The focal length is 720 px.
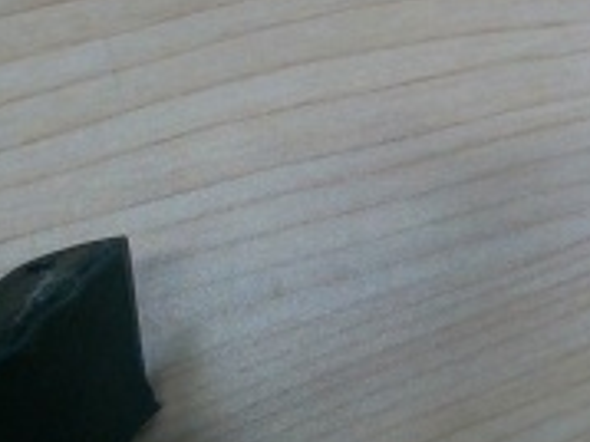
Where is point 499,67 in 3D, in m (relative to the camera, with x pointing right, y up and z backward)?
(0.034, 0.026, -0.117)

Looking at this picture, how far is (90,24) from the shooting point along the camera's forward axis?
5.27 inches

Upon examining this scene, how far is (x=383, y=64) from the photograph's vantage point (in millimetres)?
121

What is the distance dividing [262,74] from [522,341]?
62 millimetres

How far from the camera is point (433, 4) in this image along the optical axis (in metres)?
0.125

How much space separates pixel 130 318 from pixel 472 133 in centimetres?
5.9

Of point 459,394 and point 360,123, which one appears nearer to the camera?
point 459,394

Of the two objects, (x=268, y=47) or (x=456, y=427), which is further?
(x=268, y=47)

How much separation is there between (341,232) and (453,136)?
0.024 meters

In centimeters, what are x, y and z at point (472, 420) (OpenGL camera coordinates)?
(2.4, -2.7, -9.2)

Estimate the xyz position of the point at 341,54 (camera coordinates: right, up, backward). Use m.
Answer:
(0.008, 0.028, -0.123)

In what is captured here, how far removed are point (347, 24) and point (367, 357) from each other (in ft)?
0.196

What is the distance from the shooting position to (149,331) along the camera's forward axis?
0.106 meters

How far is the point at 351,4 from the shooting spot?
12.8 cm

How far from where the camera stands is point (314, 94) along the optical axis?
12.0 cm

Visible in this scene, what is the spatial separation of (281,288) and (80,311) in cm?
3.4

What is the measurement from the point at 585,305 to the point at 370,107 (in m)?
0.047

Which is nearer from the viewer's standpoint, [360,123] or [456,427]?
[456,427]

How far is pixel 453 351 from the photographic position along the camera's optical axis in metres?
0.097

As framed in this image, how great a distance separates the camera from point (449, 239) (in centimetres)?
10.5

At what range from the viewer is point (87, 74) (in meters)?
0.129
